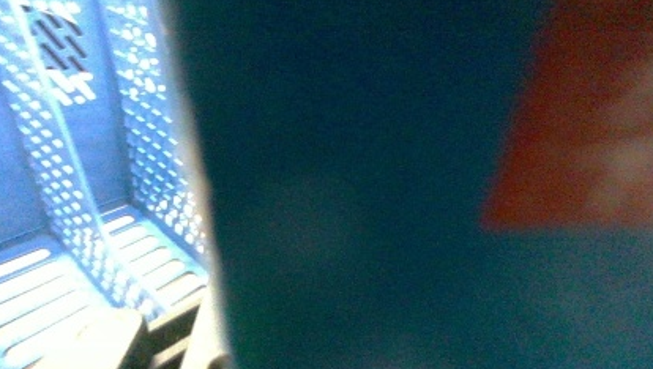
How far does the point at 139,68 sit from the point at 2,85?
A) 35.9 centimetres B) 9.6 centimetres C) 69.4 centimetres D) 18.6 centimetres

B

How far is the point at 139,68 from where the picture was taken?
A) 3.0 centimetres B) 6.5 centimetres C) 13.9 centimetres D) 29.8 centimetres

D

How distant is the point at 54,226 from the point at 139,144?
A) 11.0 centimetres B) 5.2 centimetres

A

